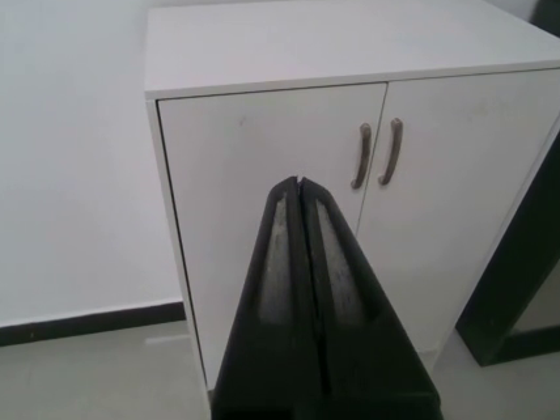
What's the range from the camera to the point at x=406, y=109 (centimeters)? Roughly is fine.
53cm
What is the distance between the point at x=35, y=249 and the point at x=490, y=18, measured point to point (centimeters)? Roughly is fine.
97cm
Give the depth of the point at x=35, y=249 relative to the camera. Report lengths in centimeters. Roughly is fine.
93cm
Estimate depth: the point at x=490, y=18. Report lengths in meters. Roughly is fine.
0.65m
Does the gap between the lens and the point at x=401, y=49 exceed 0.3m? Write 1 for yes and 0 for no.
1
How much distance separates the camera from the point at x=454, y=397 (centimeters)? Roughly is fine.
110cm
